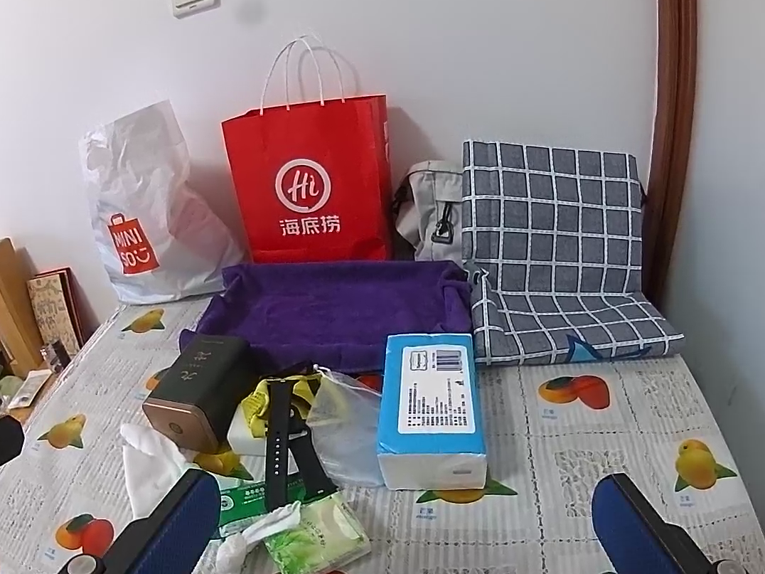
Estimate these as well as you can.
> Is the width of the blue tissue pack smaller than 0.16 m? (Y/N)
Y.
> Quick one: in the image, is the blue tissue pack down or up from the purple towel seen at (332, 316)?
Down.
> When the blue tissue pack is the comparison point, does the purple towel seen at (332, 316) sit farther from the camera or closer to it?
Farther.
